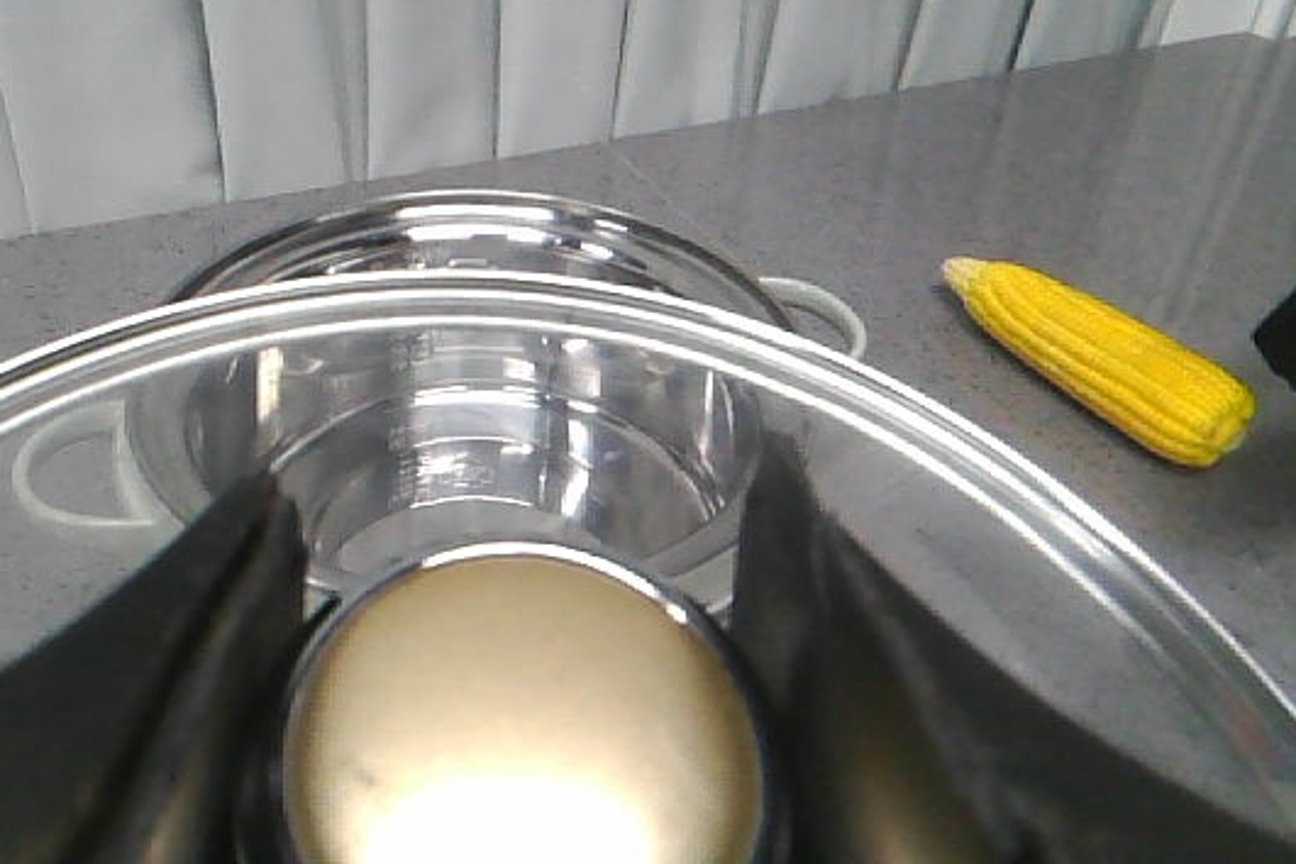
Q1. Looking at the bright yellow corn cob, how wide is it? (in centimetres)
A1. 5.0

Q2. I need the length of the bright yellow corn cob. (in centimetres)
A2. 18.1

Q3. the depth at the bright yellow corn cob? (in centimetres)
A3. 58.4

